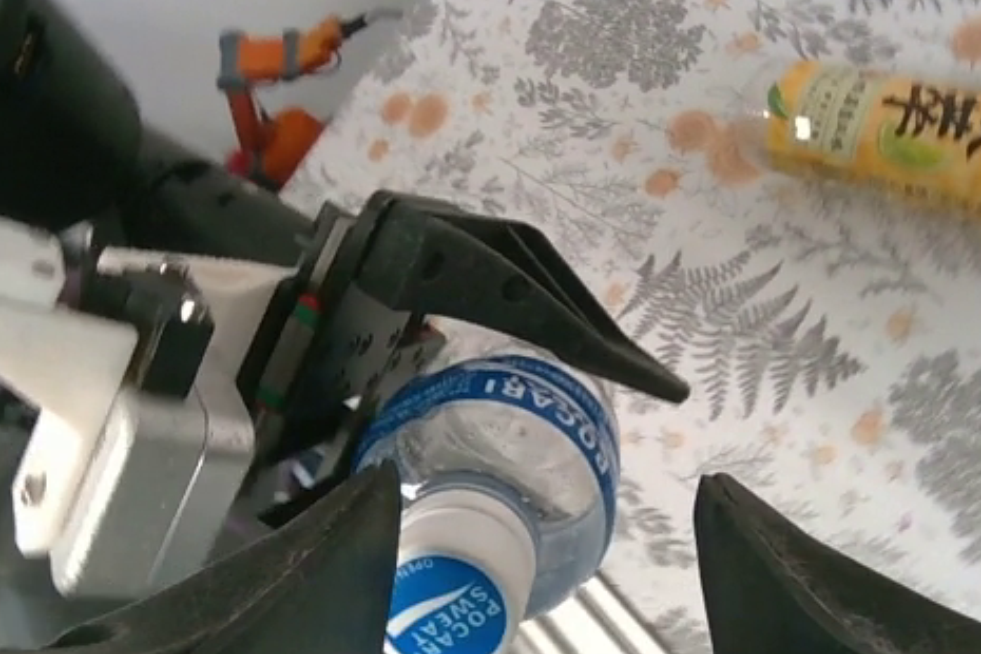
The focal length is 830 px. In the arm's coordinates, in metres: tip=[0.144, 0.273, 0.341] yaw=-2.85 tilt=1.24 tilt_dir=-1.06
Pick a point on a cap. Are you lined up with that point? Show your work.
Cap: pixel (452, 604)
Where the gripper would land if it went straight down: (896, 587)
Offset right in the image ≈ -0.020 m
Offset up in the image ≈ -0.021 m
Image right, in the arm's axes = (cos(yaw), sin(yaw)) = (cos(-2.85), sin(-2.85)) = (-0.958, -0.287)
Image up, in the arm's axes = (-sin(yaw), cos(yaw)) = (0.287, -0.958)
Move = offset right × image right + offset up × image up = -0.020 × (-0.958, -0.287) + (-0.021) × (0.287, -0.958) = (0.013, 0.026) m
Goal = tip + move = (0.144, 0.273) + (0.013, 0.026) = (0.157, 0.299) m
Distance to move = √(0.013² + 0.026²) = 0.029 m
Lined up (within 0.02 m)? 0.029 ≥ 0.02, so no
